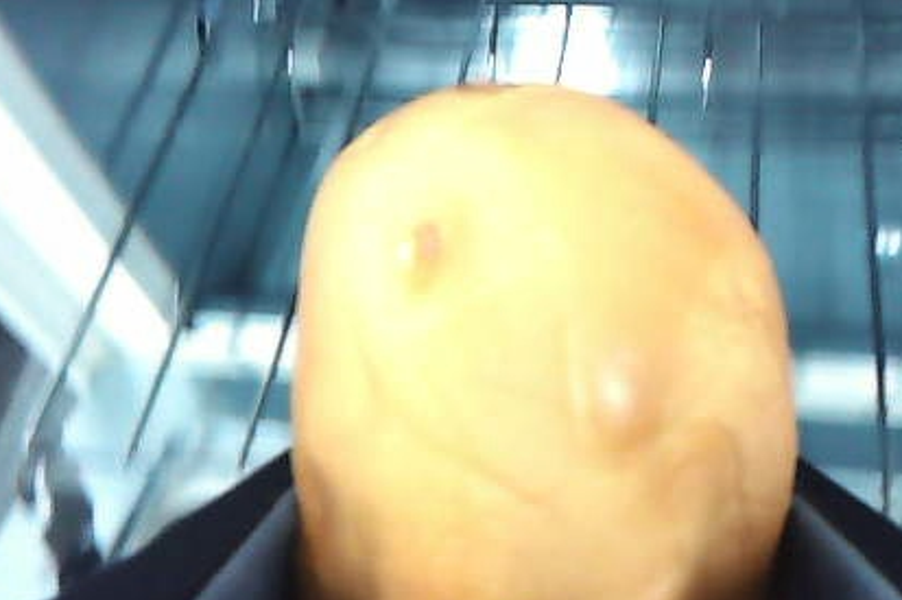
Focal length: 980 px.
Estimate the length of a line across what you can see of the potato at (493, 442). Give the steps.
Physical size ≈ 5.2 cm
Opposite edges: (293, 442), (796, 442)
Size in the image = 796 − 293 = 503 px
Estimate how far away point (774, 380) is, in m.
0.101
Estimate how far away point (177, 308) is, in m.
0.231
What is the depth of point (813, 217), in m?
0.271
